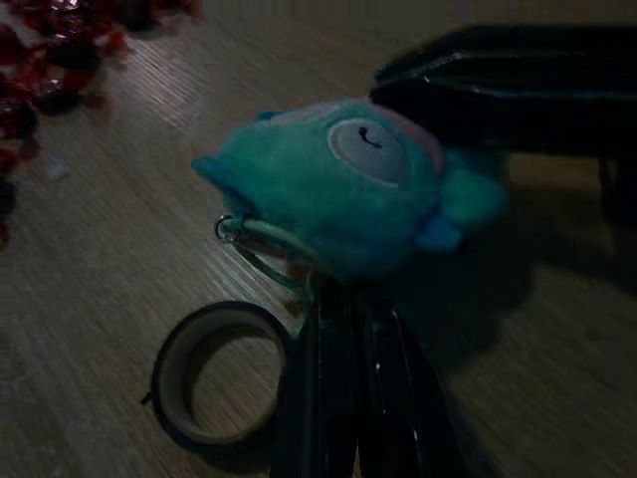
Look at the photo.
If you measured straight from the tape roll at [214, 373] to the plush at [338, 190] with a ruler, what would you get? Give it in m.

0.076 m

Between pixel [307, 74] and the tape roll at [214, 373], which is at greater depth?

pixel [307, 74]

How far off is pixel [50, 371] from whoever took this picture? Give it in m.

0.144 m

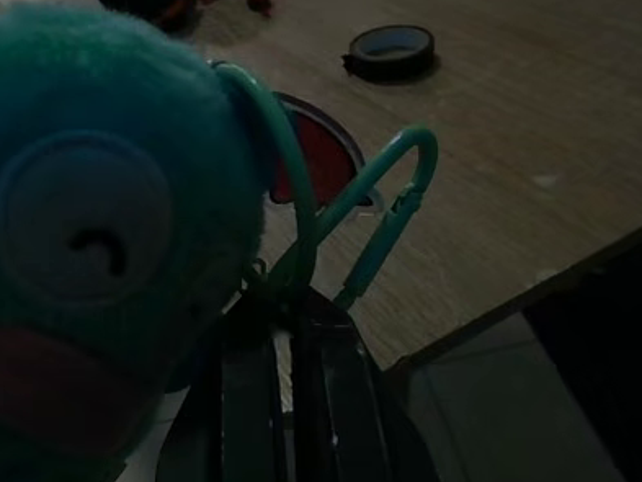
If you measured straight from pixel [177, 314] to pixel [497, 265] with a ruler, what would you get? Give it in m.

0.178 m

Between pixel [497, 265] and pixel [126, 31], which is at greater depth?

pixel [497, 265]

How far off is pixel [551, 224] from whoever took this picture? Give it in m.

0.259 m

